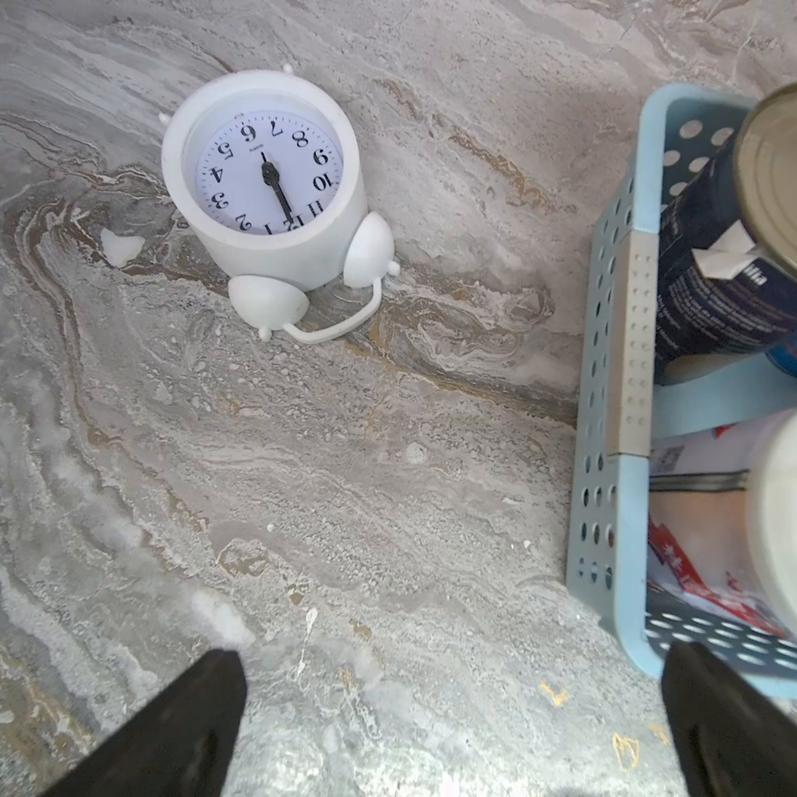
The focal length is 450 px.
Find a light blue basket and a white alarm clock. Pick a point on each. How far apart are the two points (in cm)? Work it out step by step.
Light blue basket: pixel (631, 413), depth: about 15.3 cm
White alarm clock: pixel (263, 175), depth: about 21.0 cm
Gap across the image: about 18.3 cm
Depth gap = 21.0 - 15.3 = 5.7 cm
Straight-line distance = sqrt(gap across the image^2 + depth gap^2) = sqrt(18.3^2 + 5.7^2) = 19.2 cm
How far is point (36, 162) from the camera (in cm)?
23.0
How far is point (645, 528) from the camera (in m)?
0.146
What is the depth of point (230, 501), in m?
0.212
